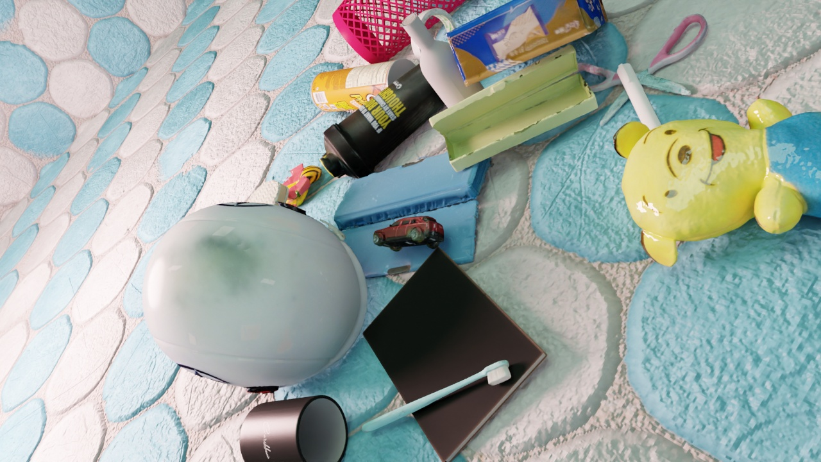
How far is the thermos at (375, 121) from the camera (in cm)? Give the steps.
Edges: (325, 168), (434, 90)
Real span across the view ≈ 20.4 cm
Span in the image = √((434 - 325)² + (168 - 90)²) = 134 px
Focal length ≈ 590 px
Depth = focal length × real span / span in the image = 590 × 20.4 / 134 = 89.8 cm
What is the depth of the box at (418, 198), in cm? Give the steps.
Edges: (334, 215), (477, 215)
Real span across the view ≈ 19.0 cm
Span in the image = 477 - 334 = 143 px
Depth = focal length × real span / span in the image = 590 × 19.0 / 143 = 78.4 cm
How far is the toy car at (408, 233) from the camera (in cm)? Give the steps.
Edges: (373, 236), (444, 231)
Real span across the view ≈ 8.7 cm
Span in the image = √((444 - 373)² + (236 - 231)²) = 71 px
Depth = focal length × real span / span in the image = 590 × 8.7 / 71 = 72.3 cm
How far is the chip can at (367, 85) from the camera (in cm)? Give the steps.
Edges: (311, 83), (415, 65)
Real span across the view ≈ 18.3 cm
Span in the image = √((415 - 311)² + (83 - 65)²) = 106 px
Depth = focal length × real span / span in the image = 590 × 18.3 / 106 = 101.9 cm
